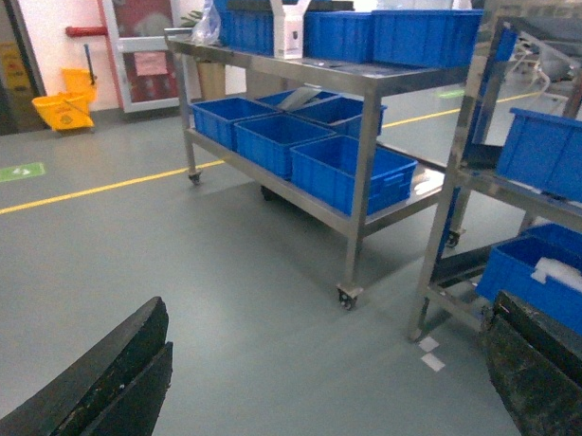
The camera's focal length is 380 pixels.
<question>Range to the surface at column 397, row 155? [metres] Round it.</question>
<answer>1.6m</answer>
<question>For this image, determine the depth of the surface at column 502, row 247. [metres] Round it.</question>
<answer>1.2m</answer>
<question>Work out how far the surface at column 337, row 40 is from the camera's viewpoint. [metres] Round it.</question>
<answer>1.6m</answer>
